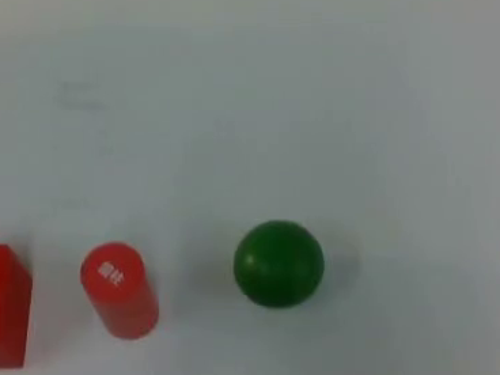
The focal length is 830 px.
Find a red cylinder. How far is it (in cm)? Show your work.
Location: (114, 283)
Edges: (93, 305), (146, 278)
Size in pixels = √((146 - 93)² + (305 - 278)²) = 59 px
Actual size ≈ 2.7 cm
Distance from the camera = focal length · actual size / size in pixels = 830 · 2.7 / 59 = 38.0 cm
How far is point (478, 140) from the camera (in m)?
0.457
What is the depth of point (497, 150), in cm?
45.4
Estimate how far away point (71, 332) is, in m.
0.422
